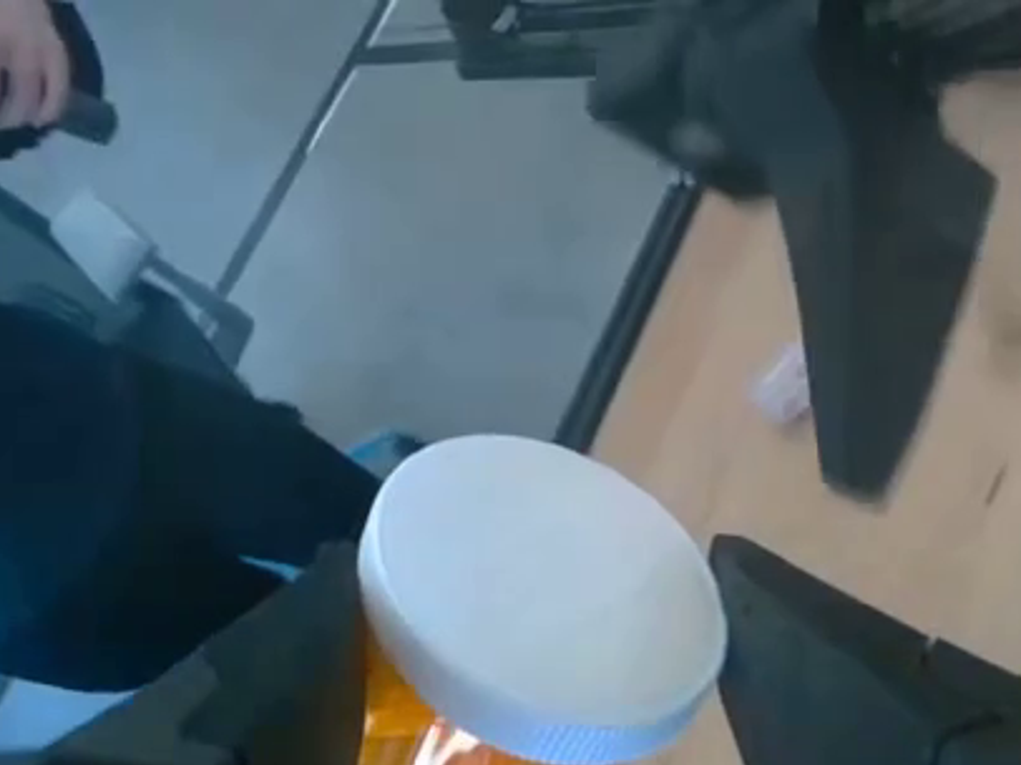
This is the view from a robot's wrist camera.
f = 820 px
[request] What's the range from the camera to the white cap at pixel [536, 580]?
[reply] 9.3 centimeters.
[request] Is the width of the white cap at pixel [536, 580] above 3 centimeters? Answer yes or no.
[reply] Yes.
